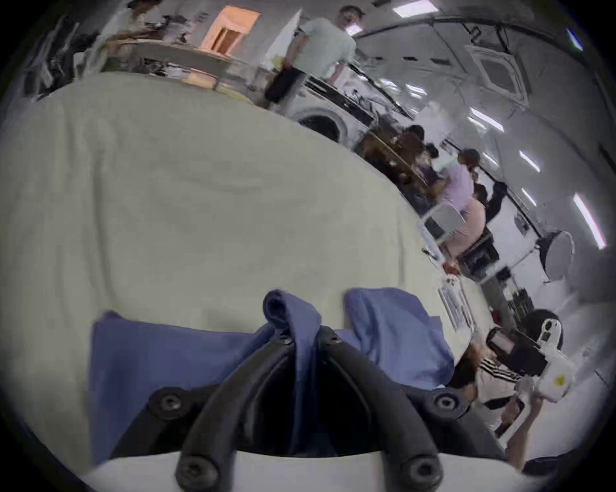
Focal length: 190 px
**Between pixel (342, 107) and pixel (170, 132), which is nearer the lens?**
pixel (170, 132)

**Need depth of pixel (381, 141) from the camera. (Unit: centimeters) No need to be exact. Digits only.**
122

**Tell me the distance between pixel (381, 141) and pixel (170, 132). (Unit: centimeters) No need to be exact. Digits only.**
141

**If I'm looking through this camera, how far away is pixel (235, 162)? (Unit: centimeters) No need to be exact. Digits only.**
28

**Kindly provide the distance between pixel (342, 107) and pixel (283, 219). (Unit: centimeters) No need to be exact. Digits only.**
120

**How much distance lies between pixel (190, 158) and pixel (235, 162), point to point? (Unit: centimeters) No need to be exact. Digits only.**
8

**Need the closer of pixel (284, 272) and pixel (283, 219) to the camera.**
pixel (284, 272)

